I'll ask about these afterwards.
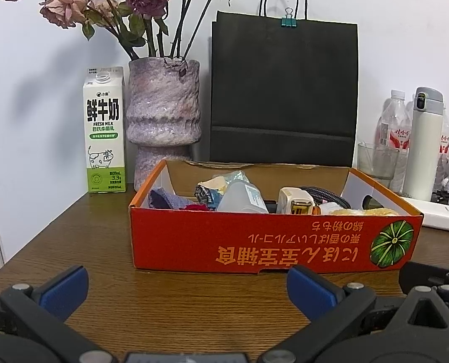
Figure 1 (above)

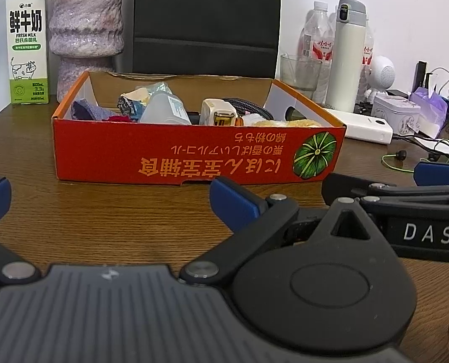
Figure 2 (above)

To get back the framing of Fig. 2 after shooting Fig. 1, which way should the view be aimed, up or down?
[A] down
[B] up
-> [A] down
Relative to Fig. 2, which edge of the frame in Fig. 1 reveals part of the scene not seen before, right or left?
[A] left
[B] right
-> [A] left
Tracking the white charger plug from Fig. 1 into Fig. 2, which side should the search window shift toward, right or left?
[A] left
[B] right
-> [A] left
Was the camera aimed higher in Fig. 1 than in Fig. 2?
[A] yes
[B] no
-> [A] yes
